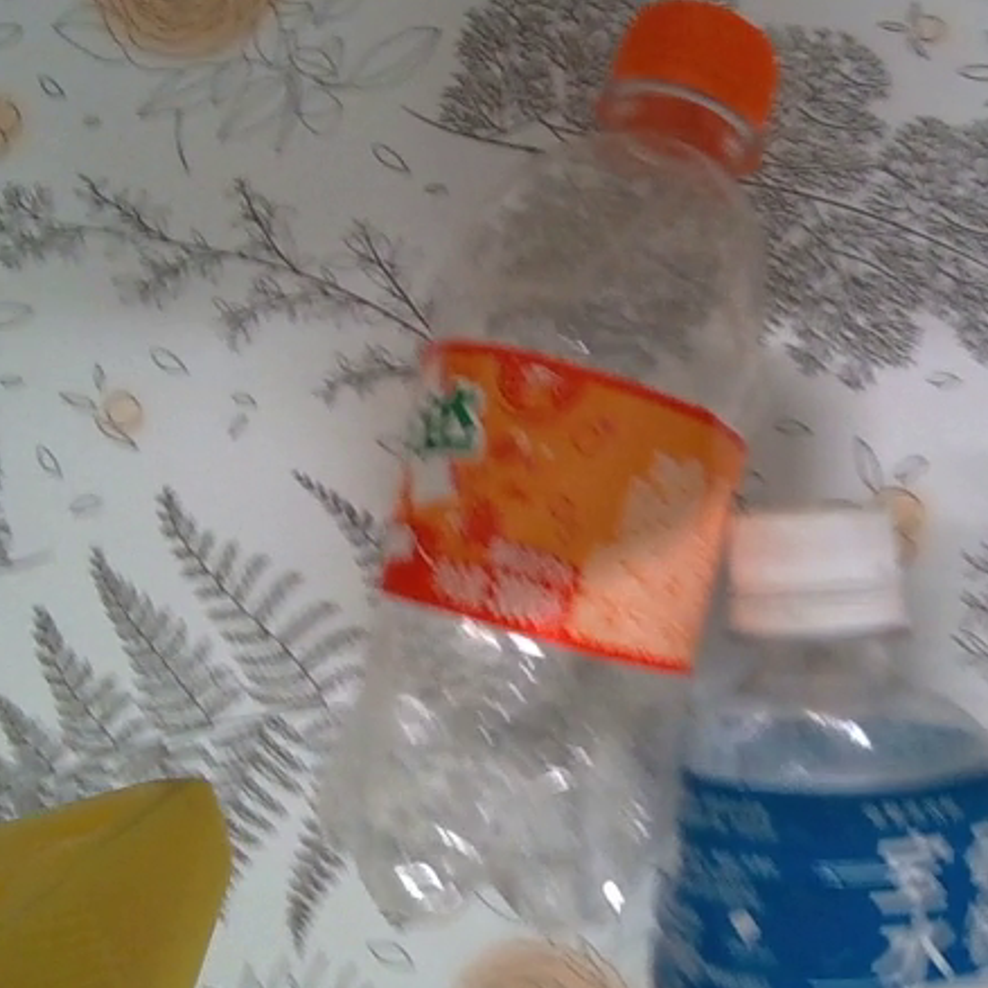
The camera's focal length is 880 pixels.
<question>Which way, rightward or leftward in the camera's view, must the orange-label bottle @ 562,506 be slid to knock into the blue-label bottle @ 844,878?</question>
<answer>rightward</answer>
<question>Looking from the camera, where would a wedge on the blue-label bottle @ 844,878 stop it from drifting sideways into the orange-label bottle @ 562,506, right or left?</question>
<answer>left</answer>
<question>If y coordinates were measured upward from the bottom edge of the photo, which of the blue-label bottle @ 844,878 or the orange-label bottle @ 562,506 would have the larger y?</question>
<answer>the orange-label bottle</answer>
